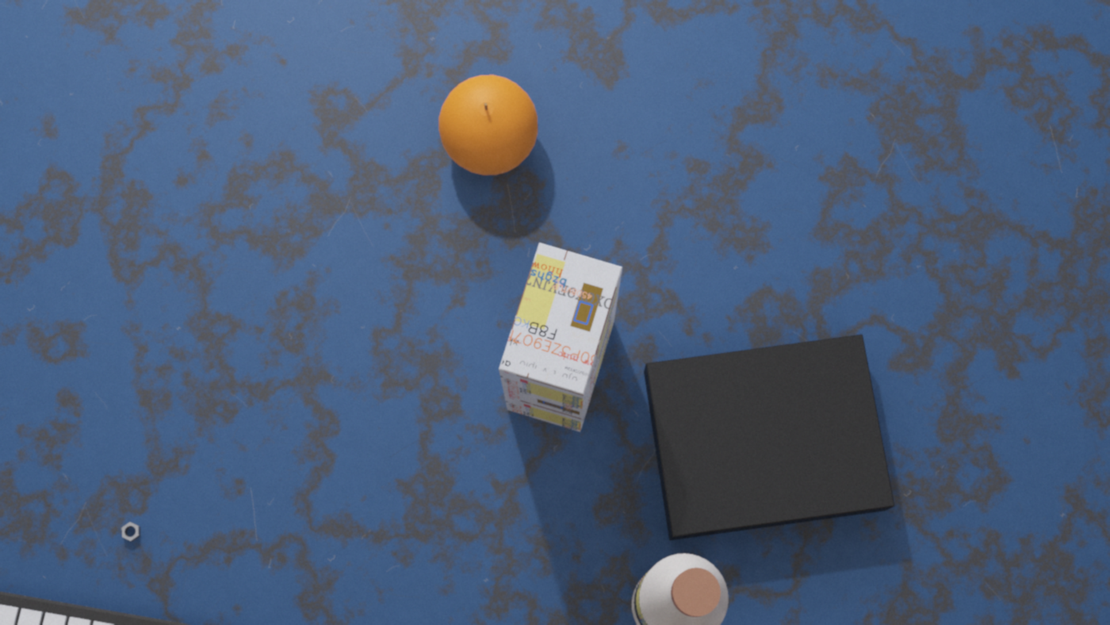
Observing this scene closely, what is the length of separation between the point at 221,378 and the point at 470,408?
0.663 feet

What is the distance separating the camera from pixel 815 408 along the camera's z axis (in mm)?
1153

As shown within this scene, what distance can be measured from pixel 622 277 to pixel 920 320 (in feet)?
0.800

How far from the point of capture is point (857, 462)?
1144 millimetres

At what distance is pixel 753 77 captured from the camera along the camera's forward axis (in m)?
1.255

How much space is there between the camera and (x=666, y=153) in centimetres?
124.0

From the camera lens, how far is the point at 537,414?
116.5 cm

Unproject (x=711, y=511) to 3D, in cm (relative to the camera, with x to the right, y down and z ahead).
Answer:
(11.9, 15.2, 113.5)

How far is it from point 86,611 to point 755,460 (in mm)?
527

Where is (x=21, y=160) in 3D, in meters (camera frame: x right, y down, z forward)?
(-0.445, -0.127, 1.241)

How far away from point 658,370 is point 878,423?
17.5 centimetres

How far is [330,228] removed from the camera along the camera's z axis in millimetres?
1226

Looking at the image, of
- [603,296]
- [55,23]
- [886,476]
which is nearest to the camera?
[603,296]

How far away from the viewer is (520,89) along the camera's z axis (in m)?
1.195

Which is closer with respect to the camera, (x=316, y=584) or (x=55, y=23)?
(x=316, y=584)

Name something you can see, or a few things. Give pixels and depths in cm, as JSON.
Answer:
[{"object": "bottle", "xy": [680, 593], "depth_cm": 93.1}]

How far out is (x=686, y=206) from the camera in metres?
1.229
